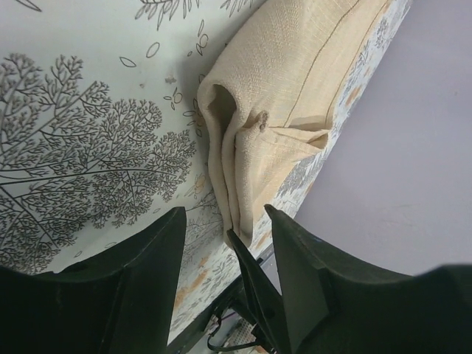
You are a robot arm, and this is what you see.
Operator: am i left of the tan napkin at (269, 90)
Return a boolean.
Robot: true
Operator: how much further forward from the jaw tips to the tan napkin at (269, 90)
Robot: 49 mm
